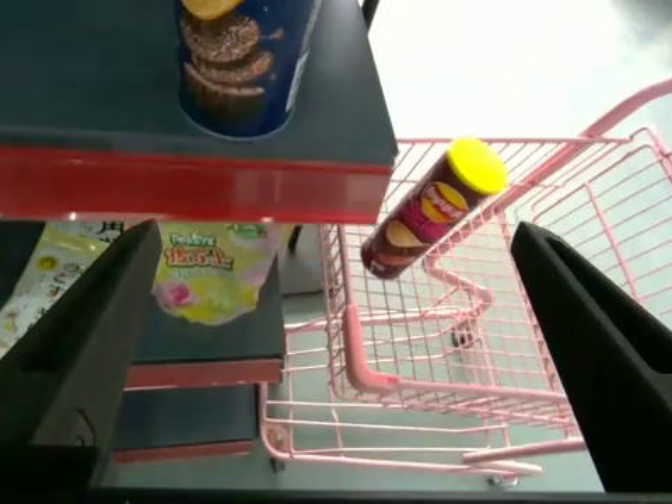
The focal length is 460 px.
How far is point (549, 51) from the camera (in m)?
2.19
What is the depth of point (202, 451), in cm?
93.5
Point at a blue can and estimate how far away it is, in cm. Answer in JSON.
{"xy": [242, 35], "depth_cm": 19.5}
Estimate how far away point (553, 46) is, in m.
2.21
